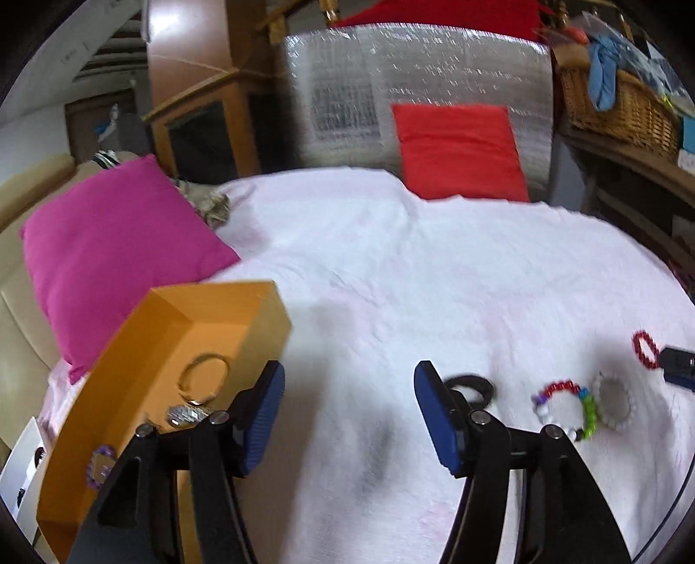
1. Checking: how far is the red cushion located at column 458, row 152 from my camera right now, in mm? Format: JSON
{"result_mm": 660}
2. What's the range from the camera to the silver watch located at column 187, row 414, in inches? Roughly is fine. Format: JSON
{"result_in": 8}
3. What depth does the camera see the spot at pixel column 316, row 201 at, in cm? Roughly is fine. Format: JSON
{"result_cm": 52}
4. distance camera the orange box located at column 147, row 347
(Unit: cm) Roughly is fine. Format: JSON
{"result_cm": 27}
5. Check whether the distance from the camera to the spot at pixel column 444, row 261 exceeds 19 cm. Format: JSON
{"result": true}
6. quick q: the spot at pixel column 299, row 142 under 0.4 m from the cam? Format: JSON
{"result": false}
